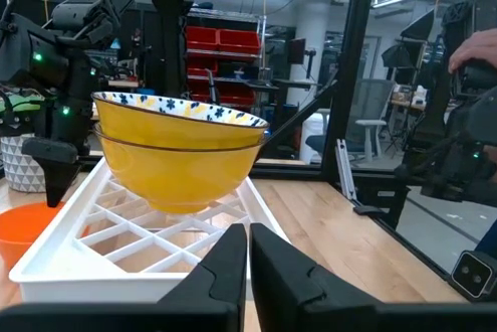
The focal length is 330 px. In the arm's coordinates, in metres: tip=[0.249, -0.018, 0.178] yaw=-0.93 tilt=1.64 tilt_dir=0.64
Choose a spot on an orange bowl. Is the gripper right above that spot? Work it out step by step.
Orange bowl: at (14, 229)
Spot straight below the gripper: below the image
Gap right in the image ≈ -0.270 m
Gap up in the image ≈ 0.294 m
Image right, in the arm's axes = (cos(yaw), sin(yaw)) = (cos(-0.93), sin(-0.93)) = (0.598, -0.802)
Image up, in the arm's axes = (-sin(yaw), cos(yaw)) = (0.802, 0.598)
Move = gap right × image right + gap up × image up = -0.270 × (0.598, -0.802) + 0.294 × (0.802, 0.598) = (0.074, 0.392) m
New position = tip + move = (0.249, -0.018) + (0.074, 0.392) = (0.323, 0.374) m
Distance to move = √(0.074² + 0.392²) = 0.399 m
Lined up (within 0.02 m)? 0.399 ≥ 0.02, so no
